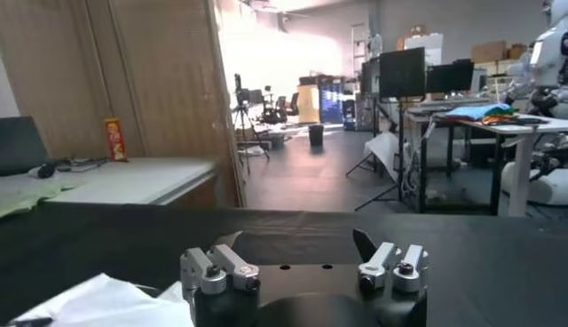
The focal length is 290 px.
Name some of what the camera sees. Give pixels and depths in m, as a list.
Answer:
- shirt (102,302): 0.397 m

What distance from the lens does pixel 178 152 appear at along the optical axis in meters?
1.561

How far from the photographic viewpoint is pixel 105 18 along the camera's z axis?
1.436m

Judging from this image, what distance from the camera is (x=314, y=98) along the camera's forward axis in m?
6.384

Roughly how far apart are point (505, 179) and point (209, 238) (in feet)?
9.147

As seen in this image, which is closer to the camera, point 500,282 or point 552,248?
point 500,282

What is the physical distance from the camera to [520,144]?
136.0 cm

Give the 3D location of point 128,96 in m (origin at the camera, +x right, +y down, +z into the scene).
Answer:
(-0.834, -0.380, 1.536)

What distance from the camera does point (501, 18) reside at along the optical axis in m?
5.765

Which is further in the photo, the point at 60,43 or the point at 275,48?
the point at 275,48

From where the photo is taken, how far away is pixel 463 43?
6.029m

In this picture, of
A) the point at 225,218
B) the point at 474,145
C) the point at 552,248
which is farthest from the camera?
the point at 474,145

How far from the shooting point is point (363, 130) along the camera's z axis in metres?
6.337

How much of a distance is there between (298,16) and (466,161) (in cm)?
474.6

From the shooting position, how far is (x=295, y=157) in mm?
4640

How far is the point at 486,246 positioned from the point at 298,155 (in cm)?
431.6

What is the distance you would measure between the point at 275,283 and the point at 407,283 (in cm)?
6.6

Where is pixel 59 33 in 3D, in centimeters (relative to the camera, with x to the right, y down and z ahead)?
(-116.0, -68.9, 147.9)
